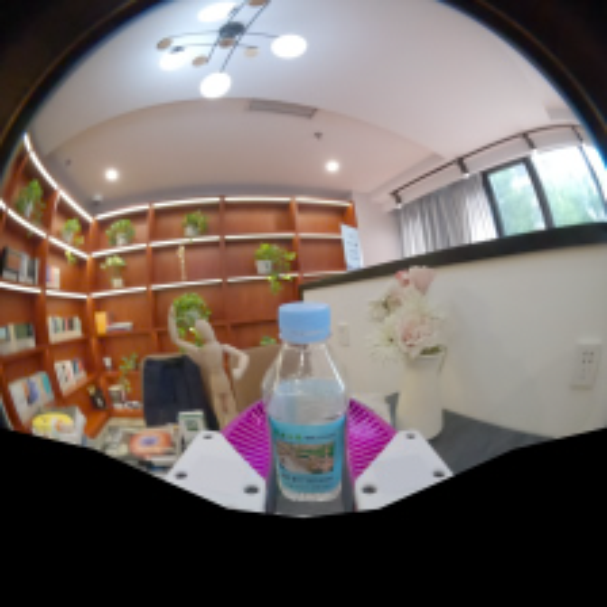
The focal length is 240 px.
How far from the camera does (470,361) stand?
1.477ft

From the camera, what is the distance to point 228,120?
1243 mm

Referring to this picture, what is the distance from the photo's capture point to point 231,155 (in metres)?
1.710

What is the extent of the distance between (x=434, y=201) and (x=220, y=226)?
2338mm

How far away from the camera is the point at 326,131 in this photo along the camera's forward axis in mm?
1530

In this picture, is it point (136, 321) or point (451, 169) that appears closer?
point (451, 169)

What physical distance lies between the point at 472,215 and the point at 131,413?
11.344 ft

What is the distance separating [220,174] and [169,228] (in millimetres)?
788

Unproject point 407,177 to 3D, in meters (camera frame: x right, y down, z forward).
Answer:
(1.154, -1.401, 2.209)

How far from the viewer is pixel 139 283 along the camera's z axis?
2003mm

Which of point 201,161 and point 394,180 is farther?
point 394,180

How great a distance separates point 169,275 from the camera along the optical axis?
2.123 m

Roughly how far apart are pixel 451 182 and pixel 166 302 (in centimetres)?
318.1

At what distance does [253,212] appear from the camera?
8.124 ft

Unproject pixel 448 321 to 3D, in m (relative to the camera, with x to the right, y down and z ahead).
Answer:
(0.358, 0.047, 0.513)

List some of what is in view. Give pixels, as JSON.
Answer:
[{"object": "clear plastic water bottle", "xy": [307, 407]}, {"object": "cap", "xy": [307, 323]}]

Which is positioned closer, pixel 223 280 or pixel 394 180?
pixel 223 280

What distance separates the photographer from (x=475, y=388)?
1.408 ft
